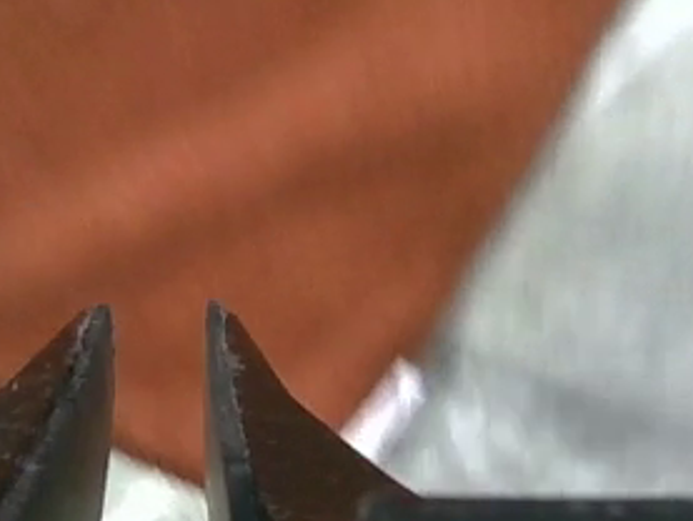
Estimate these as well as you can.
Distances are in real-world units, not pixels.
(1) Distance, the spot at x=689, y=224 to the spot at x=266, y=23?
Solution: 0.096 m
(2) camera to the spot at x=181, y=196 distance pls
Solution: 0.220 m
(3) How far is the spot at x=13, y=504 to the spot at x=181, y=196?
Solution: 0.149 m
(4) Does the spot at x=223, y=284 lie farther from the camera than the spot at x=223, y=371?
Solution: Yes
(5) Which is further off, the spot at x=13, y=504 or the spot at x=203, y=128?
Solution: The spot at x=203, y=128
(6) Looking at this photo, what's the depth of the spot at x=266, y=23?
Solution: 0.211 m
